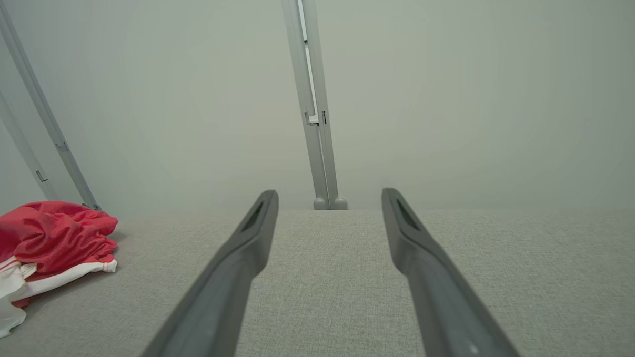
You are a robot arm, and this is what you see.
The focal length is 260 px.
Give me the direct distance from the spot at pixel (495, 78) to the spot at pixel (47, 276). Use inches. Leave out the unit.
Answer: 34.8
From where this photo was taken, how far away is the spot at pixel (61, 227)? Use inches. Leave out the unit.
Answer: 14.5
Can you tell how far the spot at pixel (47, 276) is from the camera? Use inches. Leave out the unit.
Answer: 14.1
From where the camera is, is the spot at pixel (161, 181) the more distant one compared to the spot at pixel (168, 47)? Reply YES or NO.
Answer: YES.
